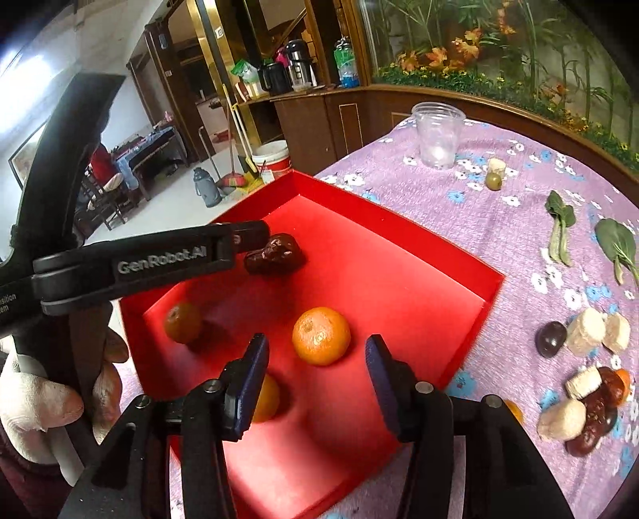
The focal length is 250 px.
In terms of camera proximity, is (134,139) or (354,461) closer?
(354,461)

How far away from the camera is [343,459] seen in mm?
115

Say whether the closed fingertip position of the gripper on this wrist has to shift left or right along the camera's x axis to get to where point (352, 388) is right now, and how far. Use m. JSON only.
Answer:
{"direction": "right", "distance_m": 0.022}

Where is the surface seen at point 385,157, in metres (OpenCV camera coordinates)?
(0.106, -0.179, 0.329)

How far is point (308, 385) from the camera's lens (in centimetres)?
14.8

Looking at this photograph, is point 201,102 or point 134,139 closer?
point 134,139

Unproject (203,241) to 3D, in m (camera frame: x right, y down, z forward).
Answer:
(-0.045, -0.014, 0.089)

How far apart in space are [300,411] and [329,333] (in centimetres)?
5.5

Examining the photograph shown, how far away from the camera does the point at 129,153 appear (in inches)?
86.69

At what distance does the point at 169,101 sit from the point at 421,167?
12.212ft

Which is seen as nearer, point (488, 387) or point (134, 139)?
point (488, 387)

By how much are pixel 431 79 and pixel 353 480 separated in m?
1.41

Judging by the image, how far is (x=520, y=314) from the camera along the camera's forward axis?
5.70 inches

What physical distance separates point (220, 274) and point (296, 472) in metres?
0.18

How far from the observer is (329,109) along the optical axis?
3.767ft

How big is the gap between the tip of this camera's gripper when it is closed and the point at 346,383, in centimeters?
4.1

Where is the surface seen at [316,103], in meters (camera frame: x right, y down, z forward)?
(0.006, -0.966, 1.133)

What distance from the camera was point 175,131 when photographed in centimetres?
266.9

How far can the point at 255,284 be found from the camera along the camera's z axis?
0.21 meters

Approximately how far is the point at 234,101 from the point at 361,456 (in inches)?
84.40

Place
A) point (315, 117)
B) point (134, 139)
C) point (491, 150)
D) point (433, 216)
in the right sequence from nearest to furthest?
point (433, 216) < point (491, 150) < point (315, 117) < point (134, 139)

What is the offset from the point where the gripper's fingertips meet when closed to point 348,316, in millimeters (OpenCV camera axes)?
(23, -7, 46)

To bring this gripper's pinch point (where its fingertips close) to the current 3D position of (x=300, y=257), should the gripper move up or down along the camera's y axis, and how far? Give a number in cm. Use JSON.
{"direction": "up", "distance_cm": 5.2}

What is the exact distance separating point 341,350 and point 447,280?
10.5cm

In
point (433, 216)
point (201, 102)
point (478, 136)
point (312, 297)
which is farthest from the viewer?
point (201, 102)

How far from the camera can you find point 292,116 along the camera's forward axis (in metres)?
1.31

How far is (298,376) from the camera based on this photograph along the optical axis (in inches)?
6.03
